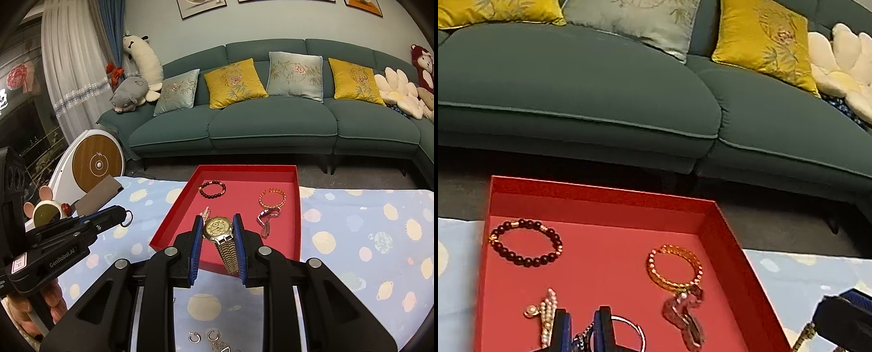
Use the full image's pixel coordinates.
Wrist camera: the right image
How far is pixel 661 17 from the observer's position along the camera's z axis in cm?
116.4

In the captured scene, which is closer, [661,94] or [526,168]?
[661,94]

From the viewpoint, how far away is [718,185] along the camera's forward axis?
1410 millimetres

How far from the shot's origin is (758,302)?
1.095 feet

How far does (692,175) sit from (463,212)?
0.628 m

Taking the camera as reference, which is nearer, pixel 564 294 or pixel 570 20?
pixel 564 294

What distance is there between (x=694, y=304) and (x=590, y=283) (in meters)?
0.099

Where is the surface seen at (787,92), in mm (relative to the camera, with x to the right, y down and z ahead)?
(429, -271, 1202)

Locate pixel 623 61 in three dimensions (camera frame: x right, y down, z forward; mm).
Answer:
(-71, -291, 971)

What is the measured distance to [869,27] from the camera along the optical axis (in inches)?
67.34

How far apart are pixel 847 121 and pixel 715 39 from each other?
21.36 inches

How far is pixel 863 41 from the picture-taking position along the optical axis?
62.52 inches

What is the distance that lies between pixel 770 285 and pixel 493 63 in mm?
711

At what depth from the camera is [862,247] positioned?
141.2 cm

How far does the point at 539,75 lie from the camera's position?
0.814 meters

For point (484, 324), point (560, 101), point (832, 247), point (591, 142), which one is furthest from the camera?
point (832, 247)

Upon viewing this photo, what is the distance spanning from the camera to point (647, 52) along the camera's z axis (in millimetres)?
1074
